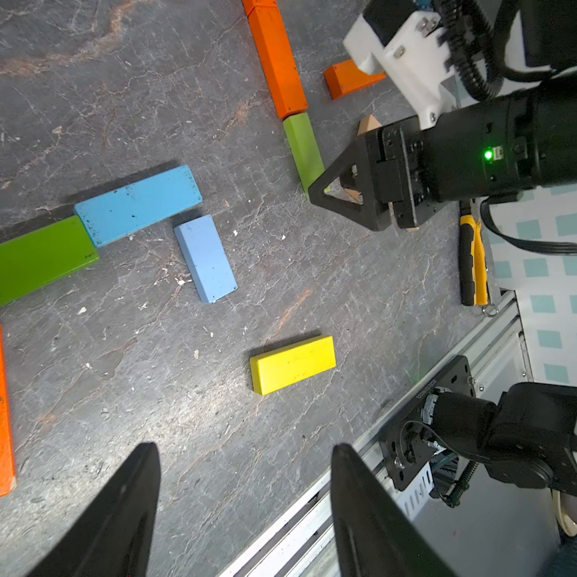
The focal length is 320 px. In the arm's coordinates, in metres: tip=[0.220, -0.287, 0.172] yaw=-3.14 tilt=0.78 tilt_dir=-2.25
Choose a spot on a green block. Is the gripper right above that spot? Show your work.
Green block: pixel (15, 267)
Spot straight below the gripper: (124, 379)
Offset right in the image ≈ -0.066 m
Offset up in the image ≈ 0.067 m
Image right, in the arm's axes = (cos(yaw), sin(yaw)) = (cos(-3.14), sin(-3.14)) = (-1.000, -0.002)
Image up, in the arm's axes = (-sin(yaw), cos(yaw)) = (0.002, -1.000)
Move = offset right · image right + offset up · image up = -0.066 · (-1.000, -0.002) + 0.067 · (0.002, -1.000) = (0.066, -0.067) m
Goal = tip + move = (0.220, -0.287) + (0.066, -0.067) = (0.286, -0.354) m
Distance to move = √(0.066² + (-0.067)²) = 0.094 m
Lined up (within 0.02 m)? 0.094 ≥ 0.02, so no
